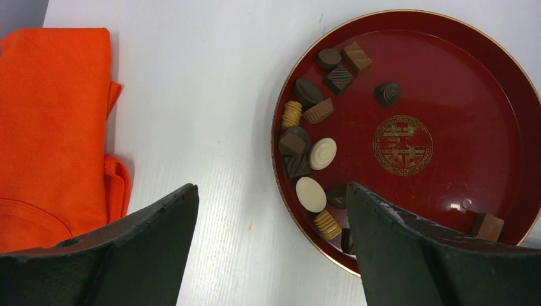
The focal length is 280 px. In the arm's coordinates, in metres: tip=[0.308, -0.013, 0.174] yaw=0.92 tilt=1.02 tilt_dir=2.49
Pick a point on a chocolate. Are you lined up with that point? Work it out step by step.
Chocolate: pixel (323, 154)
Where the gripper would land, going straight down: (273, 190)
Offset right in the picture ≈ 0.055 m
Offset up in the picture ≈ 0.038 m
Picture right, in the arm's axes = (cos(yaw), sin(yaw)) = (cos(0.92), sin(0.92)) = (0.606, 0.796)
Picture up, in the arm's axes = (-sin(yaw), cos(yaw)) = (-0.796, 0.606)
Move = offset right × picture right + offset up × picture up = 0.055 × (0.606, 0.796) + 0.038 × (-0.796, 0.606) = (0.003, 0.067) m
Goal = tip + move = (0.308, -0.013) + (0.003, 0.067) = (0.311, 0.054) m
Distance to move = √(0.003² + 0.067²) = 0.067 m
Lined up (within 0.02 m)? 0.067 ≥ 0.02, so no
